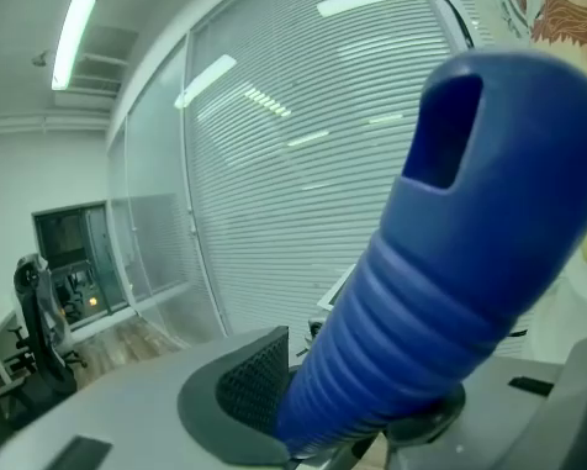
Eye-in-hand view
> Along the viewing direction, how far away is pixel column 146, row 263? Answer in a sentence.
It's roughly 1.68 m from the lens.
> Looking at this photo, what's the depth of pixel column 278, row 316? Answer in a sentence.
It's 0.83 m away.
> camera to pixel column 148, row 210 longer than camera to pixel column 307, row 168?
yes
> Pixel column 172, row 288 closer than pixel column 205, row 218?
no
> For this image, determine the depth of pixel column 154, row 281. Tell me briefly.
About 1.64 m from the camera.
